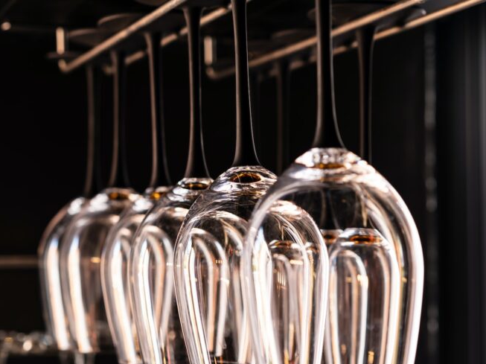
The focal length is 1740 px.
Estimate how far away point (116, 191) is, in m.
1.147
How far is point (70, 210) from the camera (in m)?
1.165
